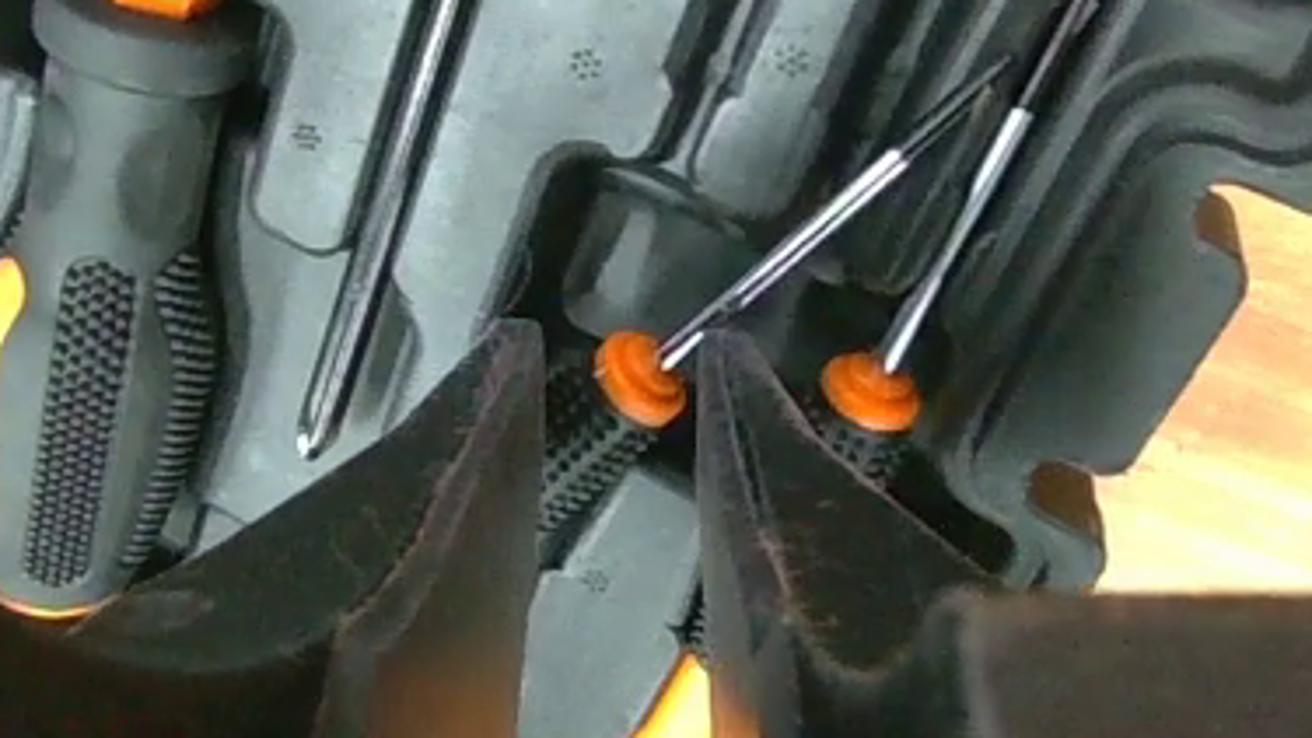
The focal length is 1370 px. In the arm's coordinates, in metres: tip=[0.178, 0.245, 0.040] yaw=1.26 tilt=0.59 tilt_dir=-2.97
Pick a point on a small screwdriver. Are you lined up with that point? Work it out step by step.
Small screwdriver: pixel (865, 194)
Going straight down, the gripper lands at: (634, 342)
Gap right in the picture ≈ 0.026 m
Gap up in the picture ≈ 0.022 m
Picture right, in the arm's axes = (cos(yaw), sin(yaw)) = (cos(1.26), sin(1.26)) = (0.306, 0.952)
Picture up, in the arm's axes = (-sin(yaw), cos(yaw)) = (-0.952, 0.306)
Move = gap right * picture right + gap up * picture up = 0.026 * (0.306, 0.952) + 0.022 * (-0.952, 0.306) = (-0.013, 0.031) m
New position = tip + move = (0.178, 0.245) + (-0.013, 0.031) = (0.165, 0.276) m
Distance to move = sqrt((-0.013)^2 + 0.031^2) = 0.034 m
Lined up (within 0.02 m)? 0.034 >= 0.02, so no
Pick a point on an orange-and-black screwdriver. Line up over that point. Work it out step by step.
Orange-and-black screwdriver: pixel (96, 299)
Going straight down, the gripper lands at: (634, 342)
Gap right in the picture ≈ -0.069 m
Gap up in the picture ≈ -0.002 m
Picture right, in the arm's axes = (cos(yaw), sin(yaw)) = (cos(1.26), sin(1.26)) = (0.306, 0.952)
Picture up, in the arm's axes = (-sin(yaw), cos(yaw)) = (-0.952, 0.306)
Move = gap right * picture right + gap up * picture up = -0.069 * (0.306, 0.952) + (-0.002) * (-0.952, 0.306) = (-0.019, -0.066) m
New position = tip + move = (0.178, 0.245) + (-0.019, -0.066) = (0.159, 0.179) m
Distance to move = sqrt((-0.019)^2 + (-0.066)^2) = 0.069 m
Lined up already (within 0.02 m)? 0.069 >= 0.02, so no
